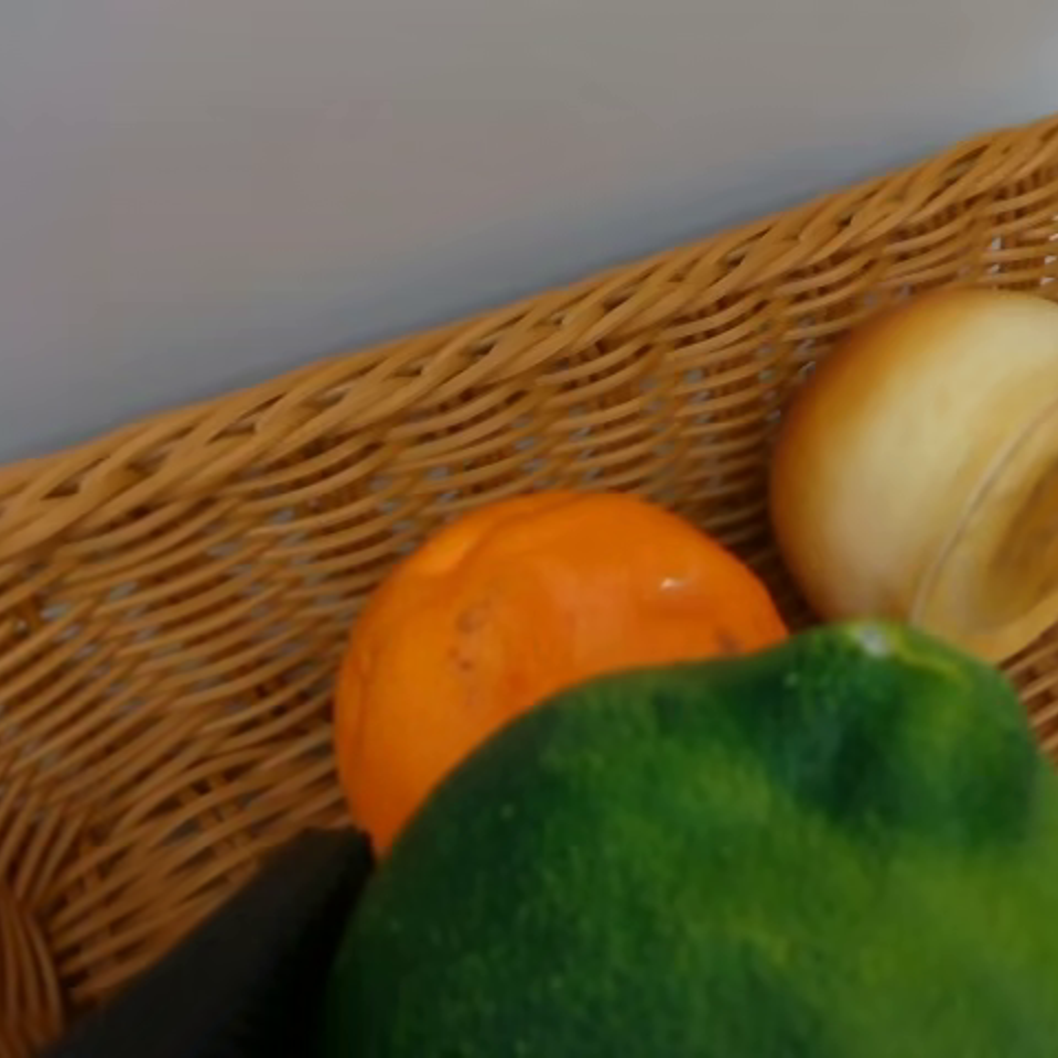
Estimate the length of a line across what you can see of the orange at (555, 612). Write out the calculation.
Actual size ≈ 6.2 cm
Edge pixels: (335, 728), (704, 534)
Apparent size = √((704 − 335)² + (728 − 534)²) = 417 px
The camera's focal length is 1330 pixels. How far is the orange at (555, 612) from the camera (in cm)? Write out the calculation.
Depth = focal length × actual size ÷ apparent size = 1330 × 6.2 ÷ 417 = 19.8 cm
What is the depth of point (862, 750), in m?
0.083
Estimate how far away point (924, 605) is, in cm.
21.1
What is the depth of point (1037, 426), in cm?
20.2
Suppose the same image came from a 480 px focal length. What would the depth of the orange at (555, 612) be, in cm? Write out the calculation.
Depth = focal length × actual size ÷ apparent size = 480 × 6.2 ÷ 417 = 7.1 cm
